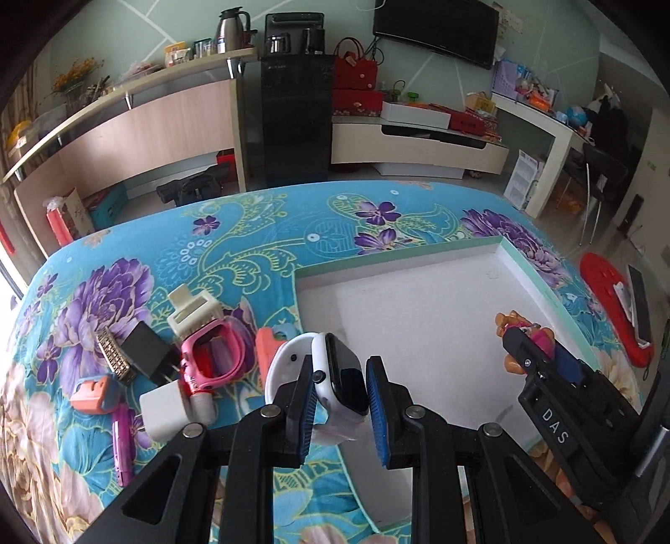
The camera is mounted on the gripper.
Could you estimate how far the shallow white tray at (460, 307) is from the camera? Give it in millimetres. 255 mm
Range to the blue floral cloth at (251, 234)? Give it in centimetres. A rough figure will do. 31 cm
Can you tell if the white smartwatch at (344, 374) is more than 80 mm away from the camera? Yes
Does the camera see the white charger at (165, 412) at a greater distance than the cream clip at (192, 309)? No
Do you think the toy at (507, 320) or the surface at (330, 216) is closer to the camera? The toy at (507, 320)
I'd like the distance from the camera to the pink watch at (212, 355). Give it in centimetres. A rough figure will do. 21 cm
